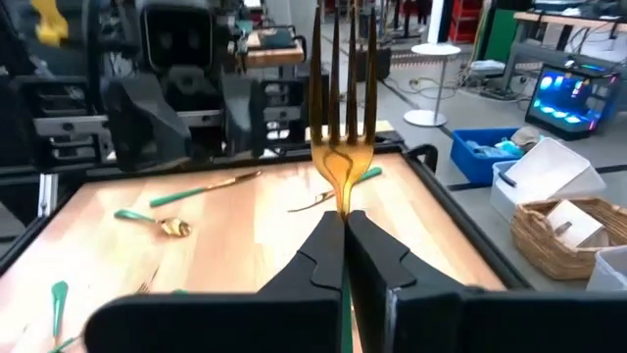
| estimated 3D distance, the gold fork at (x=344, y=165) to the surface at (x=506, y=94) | 4.50 m. |
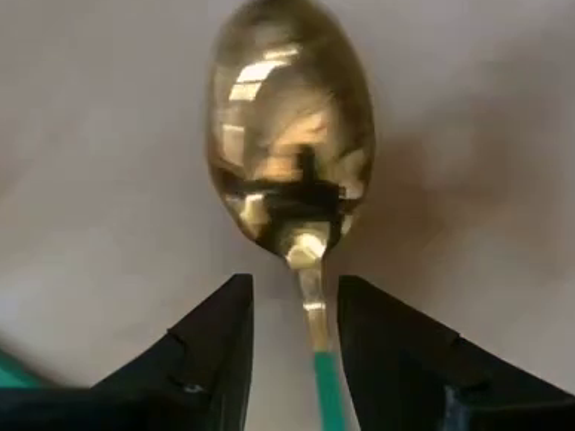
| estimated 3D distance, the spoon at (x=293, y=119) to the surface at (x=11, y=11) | 0.07 m. |
